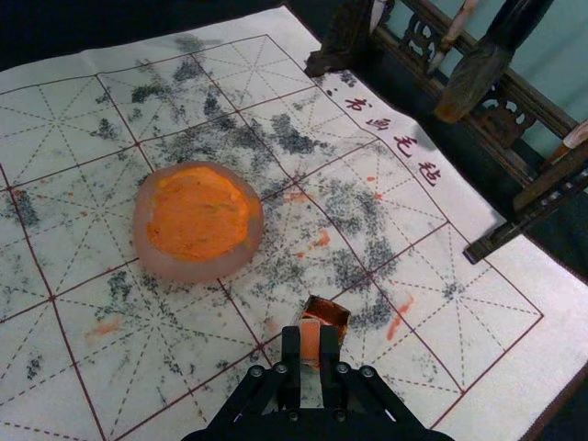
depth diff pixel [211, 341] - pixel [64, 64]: -109 mm
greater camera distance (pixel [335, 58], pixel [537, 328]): pixel [335, 58]
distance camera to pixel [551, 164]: 257 mm
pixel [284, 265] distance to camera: 267 mm
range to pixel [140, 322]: 232 mm
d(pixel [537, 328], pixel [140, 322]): 286 mm
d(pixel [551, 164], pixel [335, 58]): 232 mm
